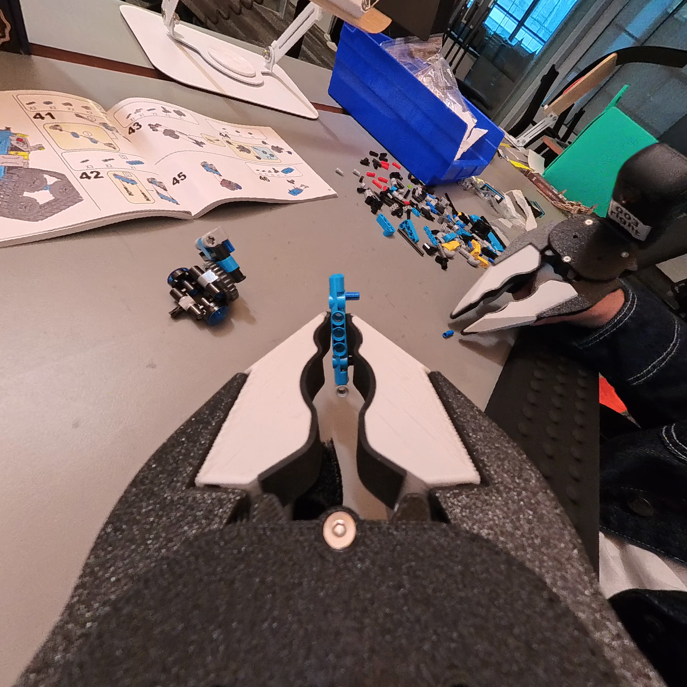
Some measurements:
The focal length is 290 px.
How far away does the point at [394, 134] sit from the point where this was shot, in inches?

19 inches

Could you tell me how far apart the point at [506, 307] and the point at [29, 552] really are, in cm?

34 centimetres

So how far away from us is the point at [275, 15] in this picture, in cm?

315 centimetres

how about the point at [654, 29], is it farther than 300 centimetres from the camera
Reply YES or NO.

YES

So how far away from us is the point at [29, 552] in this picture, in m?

0.11 metres

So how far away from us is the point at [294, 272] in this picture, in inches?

10 inches

